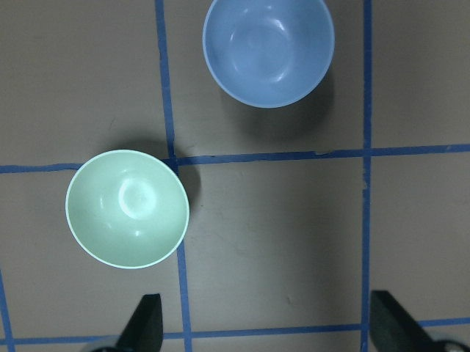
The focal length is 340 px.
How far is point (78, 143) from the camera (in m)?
0.419
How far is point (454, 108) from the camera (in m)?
0.417
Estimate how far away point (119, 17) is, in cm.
39.5
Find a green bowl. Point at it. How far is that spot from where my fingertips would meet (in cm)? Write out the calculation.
Where the fingertips would meet: pixel (263, 299), depth ~ 16.0 cm
Green bowl: pixel (128, 204), depth ~ 42.4 cm
Ahead = object depth - fingertip depth = 42.4 - 16.0 = 26.4 cm
Right of the fingertips ~ -14.8 cm
Down from the fingertips ~ -2.3 cm
Distance = sqrt(ahead**2 + right**2 + down**2) = sqrt(26.4**2 + (-14.8)**2 + (-2.3)**2) = 30.4 cm
